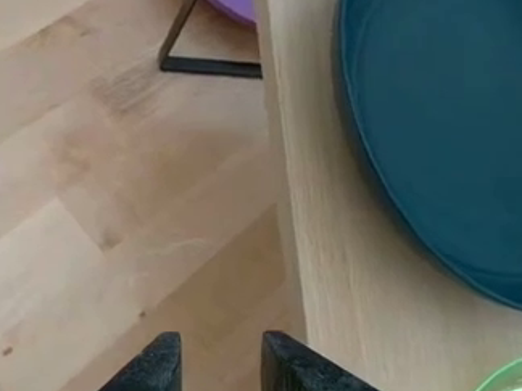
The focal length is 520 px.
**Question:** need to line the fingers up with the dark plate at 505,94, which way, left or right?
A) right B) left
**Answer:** A

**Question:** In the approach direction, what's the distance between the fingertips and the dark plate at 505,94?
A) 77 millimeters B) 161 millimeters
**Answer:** B

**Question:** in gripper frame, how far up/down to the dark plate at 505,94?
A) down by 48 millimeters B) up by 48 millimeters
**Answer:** B

